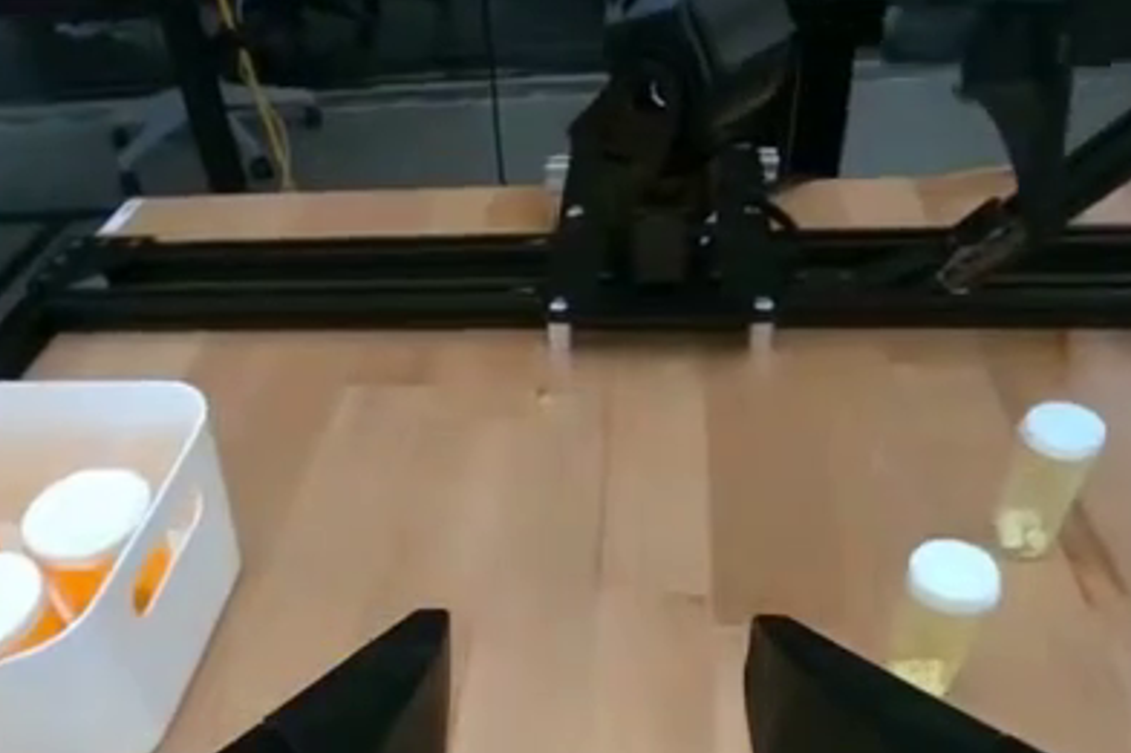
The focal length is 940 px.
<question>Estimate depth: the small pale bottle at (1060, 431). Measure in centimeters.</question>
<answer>Around 33.7 cm</answer>
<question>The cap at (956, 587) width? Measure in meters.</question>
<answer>Around 0.028 m</answer>
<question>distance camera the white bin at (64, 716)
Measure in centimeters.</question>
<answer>Around 30.2 cm</answer>
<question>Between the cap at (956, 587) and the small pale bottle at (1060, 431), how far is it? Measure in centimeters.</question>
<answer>Around 9.4 cm</answer>
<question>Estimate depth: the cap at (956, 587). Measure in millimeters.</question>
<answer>Around 289 mm</answer>
